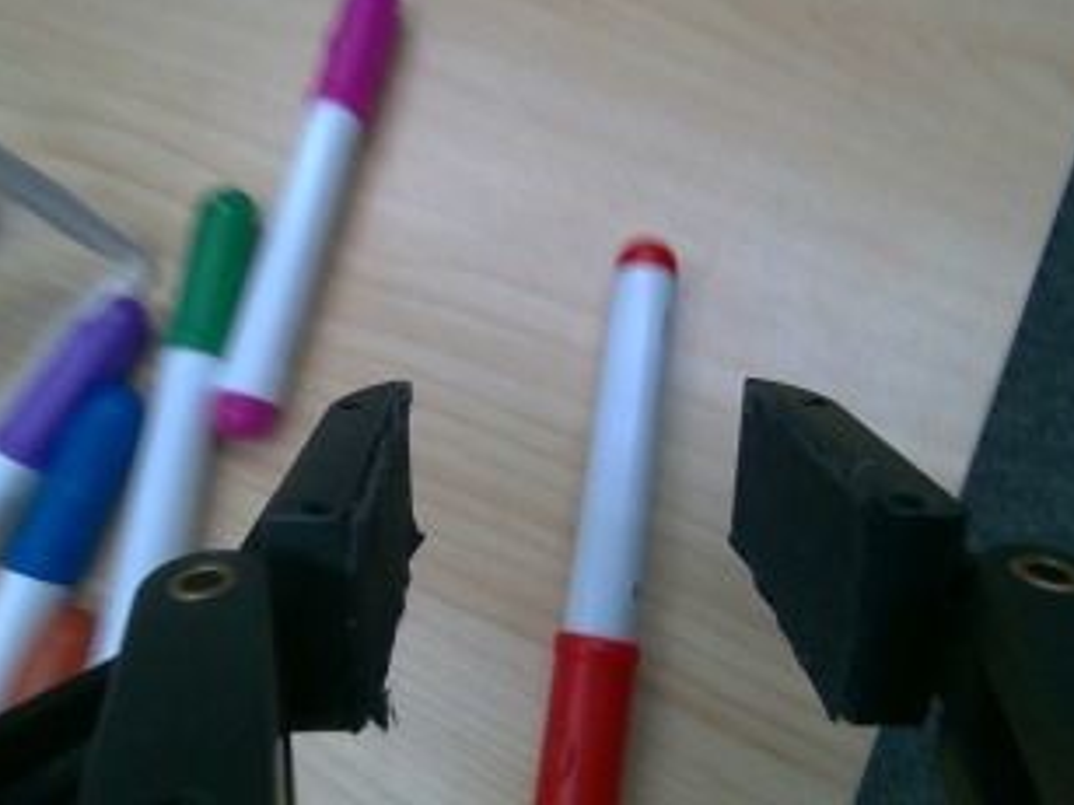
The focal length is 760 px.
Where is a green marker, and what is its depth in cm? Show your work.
Location: (162, 498)
Edge pixels: (149, 421), (210, 435)
Size in pixels = √((210 - 149)² + (435 - 421)²) = 63 px
Physical size ≈ 1.4 cm
Distance = focal length × physical size / size in pixels = 760 × 1.4 / 63 = 16.9 cm
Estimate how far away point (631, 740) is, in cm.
15.7
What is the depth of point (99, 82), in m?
0.233
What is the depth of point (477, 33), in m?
0.220
